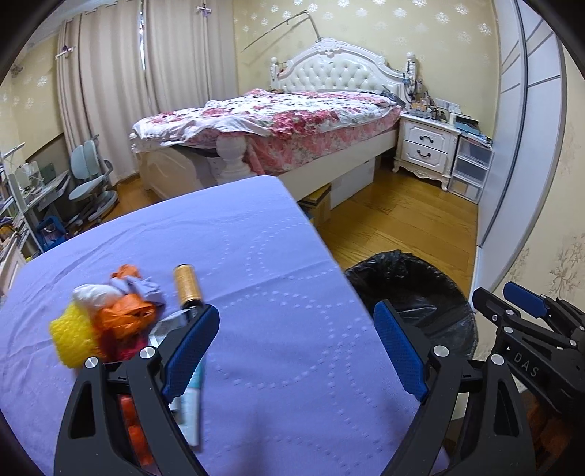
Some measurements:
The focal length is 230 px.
| est. distance the surface at (335, 330) to the surface at (280, 90) | 3.03 metres |
| est. distance the surface at (158, 172) to the surface at (144, 81) | 1.63 metres |
| est. distance the surface at (437, 173) to the surface at (317, 221) | 1.23 metres |
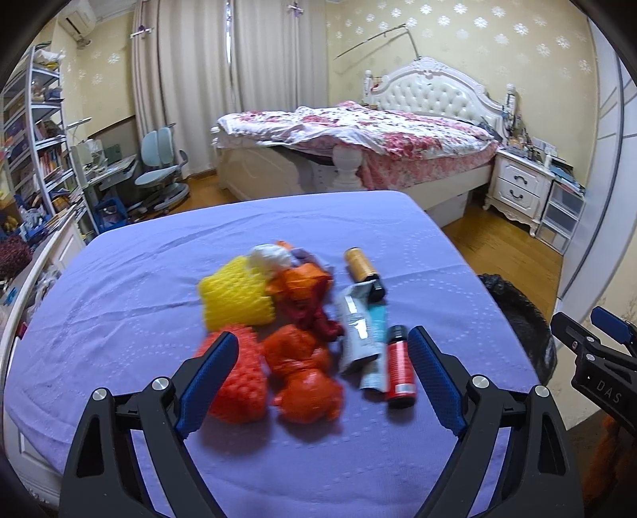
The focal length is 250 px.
| est. distance the surface at (147, 246) to the surface at (413, 127) | 1.31 metres |
| est. distance the surface at (320, 68) to the surface at (186, 131) | 1.94 metres |
| est. distance the surface at (394, 208) to the surface at (311, 158) | 0.49 metres |
